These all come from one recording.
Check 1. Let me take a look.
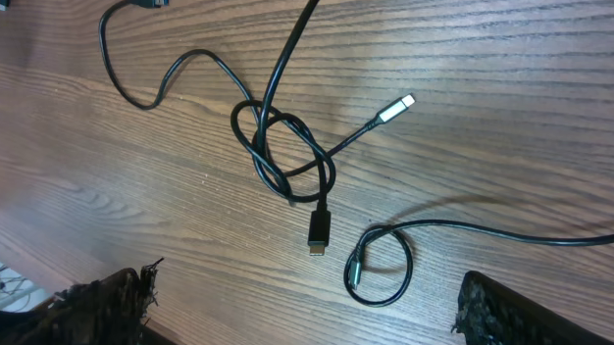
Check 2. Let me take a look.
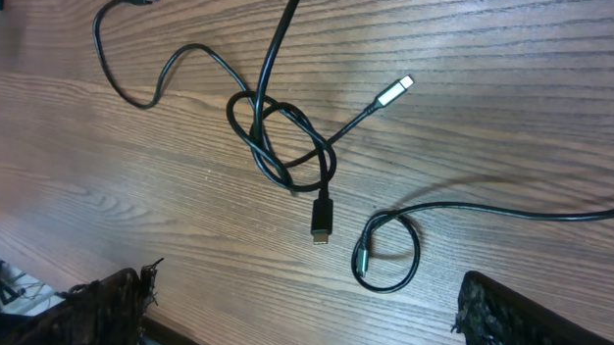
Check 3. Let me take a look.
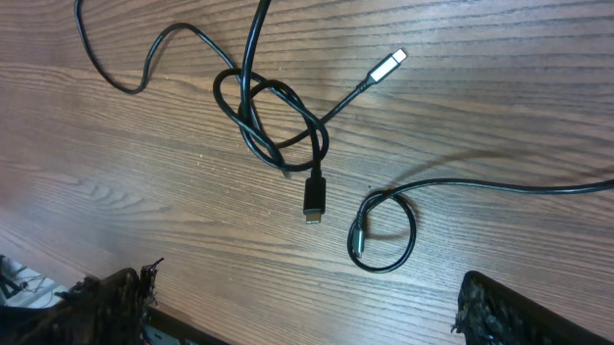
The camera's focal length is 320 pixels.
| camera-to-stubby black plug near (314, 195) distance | 179 mm |
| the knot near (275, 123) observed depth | 294 mm |
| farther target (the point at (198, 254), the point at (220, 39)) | the point at (198, 254) |
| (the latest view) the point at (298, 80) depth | 269 mm |
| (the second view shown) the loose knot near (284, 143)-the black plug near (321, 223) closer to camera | the black plug |
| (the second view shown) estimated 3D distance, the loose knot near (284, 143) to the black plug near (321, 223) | 133 mm |
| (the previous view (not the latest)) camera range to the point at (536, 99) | 207 mm |
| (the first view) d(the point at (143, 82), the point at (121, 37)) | 57 mm |
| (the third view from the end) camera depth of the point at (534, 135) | 215 mm |
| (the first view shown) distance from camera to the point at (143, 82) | 358 mm |
